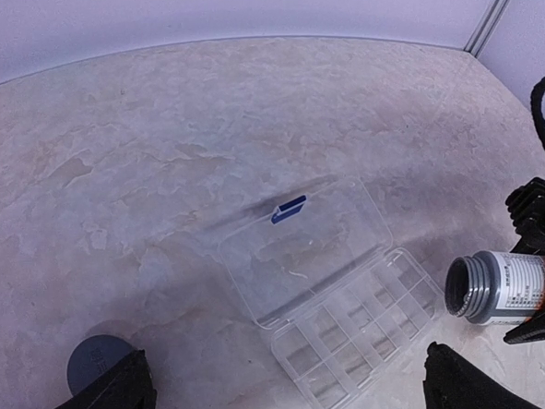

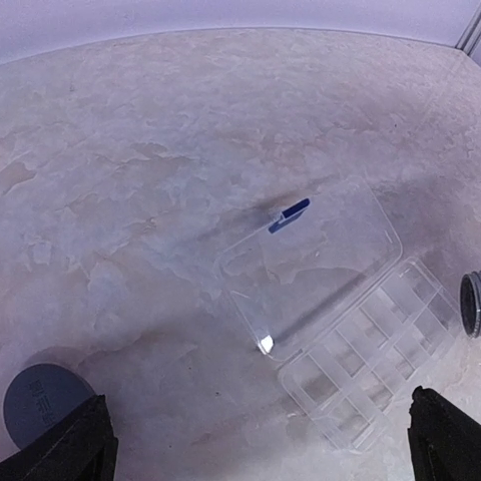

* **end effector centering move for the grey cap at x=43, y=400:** 10.5 centimetres left, 4.4 centimetres down
